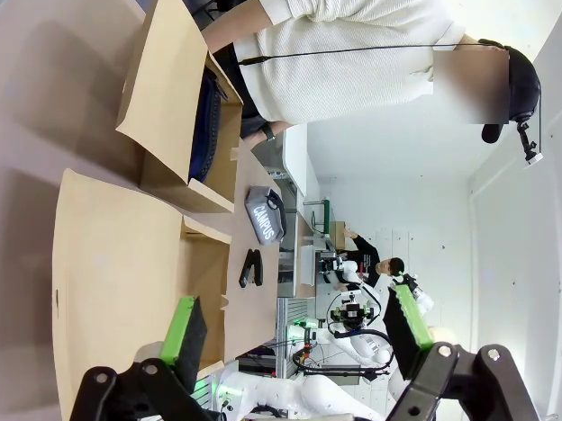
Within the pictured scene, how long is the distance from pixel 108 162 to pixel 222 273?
29.2 centimetres

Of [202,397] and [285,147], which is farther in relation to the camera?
[285,147]

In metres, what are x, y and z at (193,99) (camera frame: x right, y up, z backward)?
(-0.124, 0.158, -0.435)

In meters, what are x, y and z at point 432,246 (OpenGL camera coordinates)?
(1.653, -0.392, -3.284)

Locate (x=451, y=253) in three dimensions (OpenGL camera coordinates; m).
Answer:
(1.846, -0.456, -3.185)

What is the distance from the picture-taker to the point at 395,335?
0.119 meters

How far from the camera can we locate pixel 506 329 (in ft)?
7.025

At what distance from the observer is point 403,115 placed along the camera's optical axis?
2.684m

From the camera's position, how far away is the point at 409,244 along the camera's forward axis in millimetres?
3380

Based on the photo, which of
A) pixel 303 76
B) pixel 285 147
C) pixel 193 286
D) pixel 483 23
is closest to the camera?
pixel 193 286

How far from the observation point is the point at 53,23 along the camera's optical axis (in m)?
0.267

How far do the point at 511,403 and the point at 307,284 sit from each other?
2.362 m

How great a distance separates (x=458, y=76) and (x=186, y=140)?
0.695 meters

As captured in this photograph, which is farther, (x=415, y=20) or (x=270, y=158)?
(x=270, y=158)

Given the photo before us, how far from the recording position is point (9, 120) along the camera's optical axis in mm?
235

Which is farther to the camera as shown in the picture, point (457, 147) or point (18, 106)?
point (457, 147)

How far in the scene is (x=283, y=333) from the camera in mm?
1938

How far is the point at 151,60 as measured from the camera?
0.289m

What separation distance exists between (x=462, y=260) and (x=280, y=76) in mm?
3154

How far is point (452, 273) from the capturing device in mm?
3107

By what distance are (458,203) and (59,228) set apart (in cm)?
380.1

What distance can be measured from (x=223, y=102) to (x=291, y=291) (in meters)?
1.636

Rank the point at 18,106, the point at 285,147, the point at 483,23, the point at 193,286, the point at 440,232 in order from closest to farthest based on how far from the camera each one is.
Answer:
1. the point at 18,106
2. the point at 193,286
3. the point at 285,147
4. the point at 483,23
5. the point at 440,232
